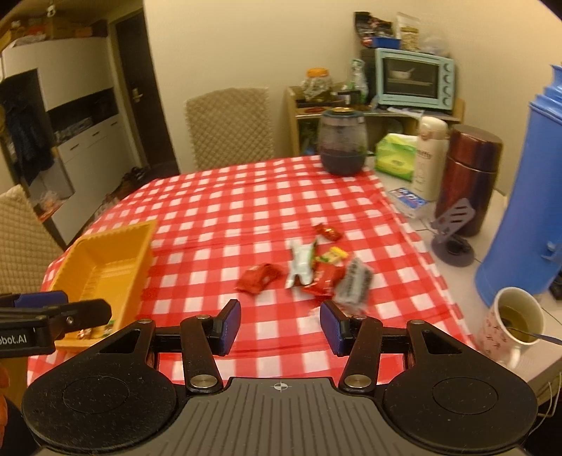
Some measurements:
What is the depth value of the small red candy wrapper located at (325, 230)? I need it in inches. Just the number.
17.8
What is the depth value of the small red snack packet located at (254, 279)? I need it in inches. Just the number.
14.8
The small red snack packet located at (254, 279), length end to end? I need it in inches. Just the number.
2.5
The small red snack packet located at (254, 279) less wide than 1 inch? Yes or no?
No
